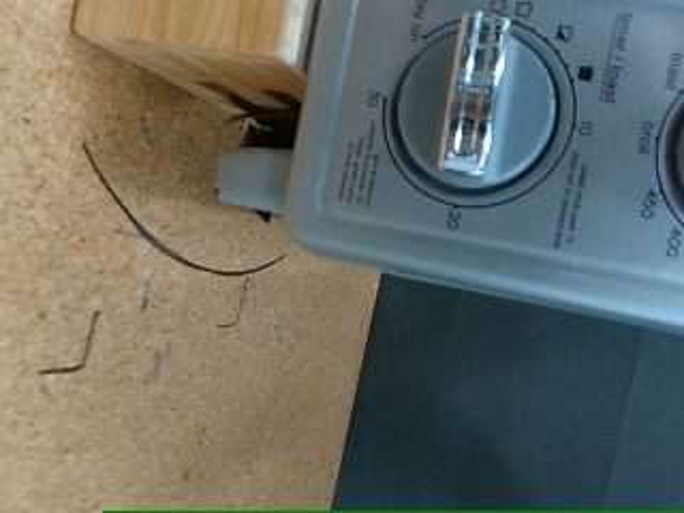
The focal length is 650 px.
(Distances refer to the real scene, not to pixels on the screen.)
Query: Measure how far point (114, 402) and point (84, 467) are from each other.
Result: about 23 mm
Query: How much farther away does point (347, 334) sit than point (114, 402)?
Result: about 240 mm
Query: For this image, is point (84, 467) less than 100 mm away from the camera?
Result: no
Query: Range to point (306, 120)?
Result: about 163 mm
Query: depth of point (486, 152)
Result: about 133 mm
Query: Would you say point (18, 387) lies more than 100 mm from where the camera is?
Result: yes
